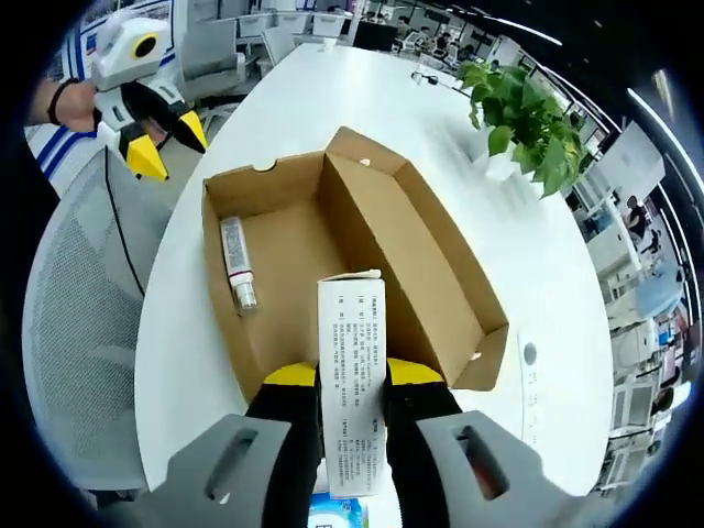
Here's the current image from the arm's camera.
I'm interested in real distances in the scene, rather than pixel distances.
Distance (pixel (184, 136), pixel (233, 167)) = 0.193 metres
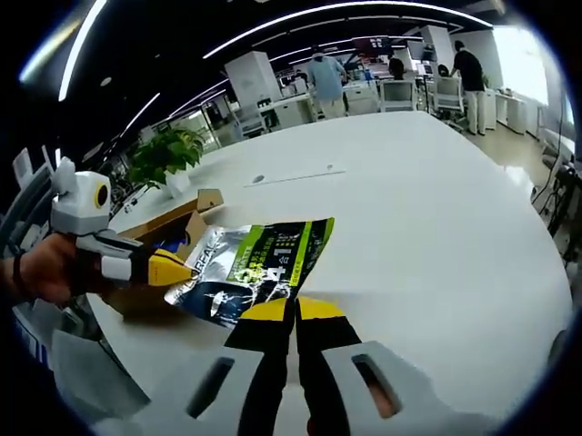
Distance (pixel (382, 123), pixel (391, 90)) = 1.544 metres
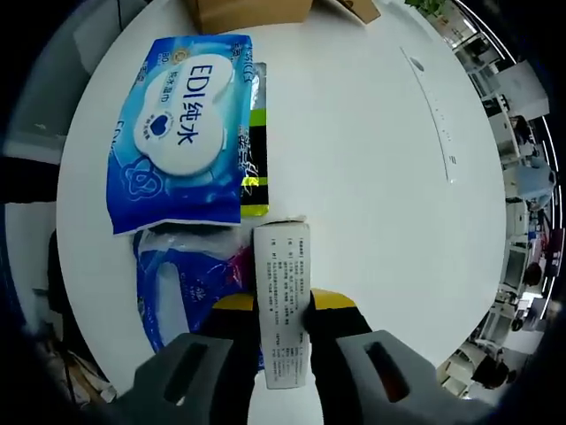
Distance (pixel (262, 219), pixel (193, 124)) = 0.090 metres
